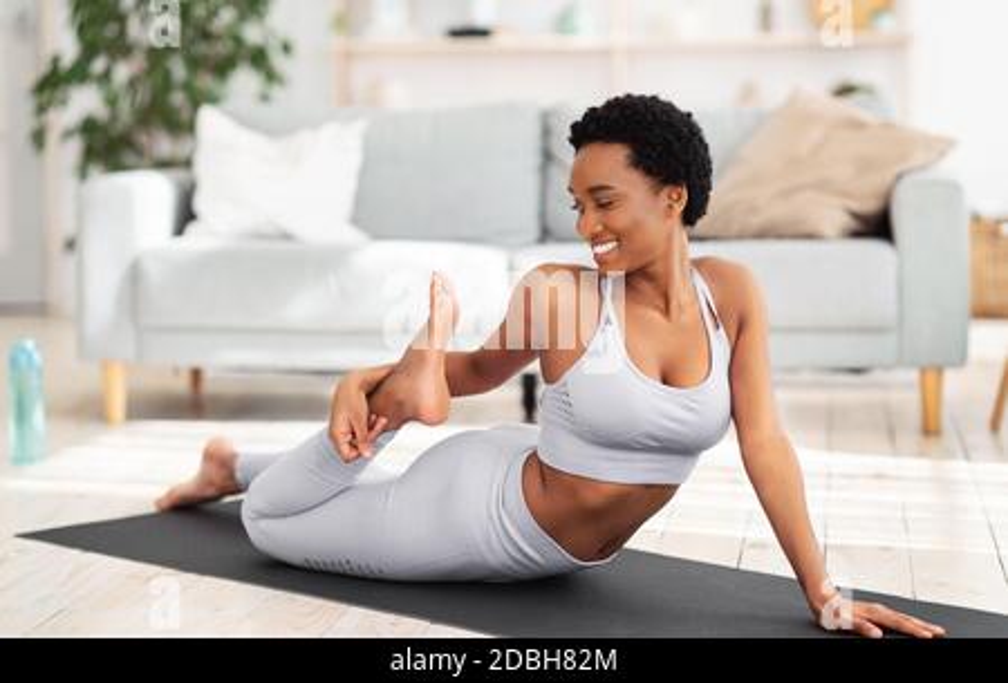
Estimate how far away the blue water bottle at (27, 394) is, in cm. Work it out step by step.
Edge pixels: (25, 338), (29, 463)
Actual size ~ 26.7 cm
Size in pixels = sqrt((29 - 25)**2 + (463 - 338)**2) = 125 px
Focal length ~ 3140 px
Distance from the camera = focal length * actual size / size in pixels = 3140 * 26.7 / 125 = 670.7 cm
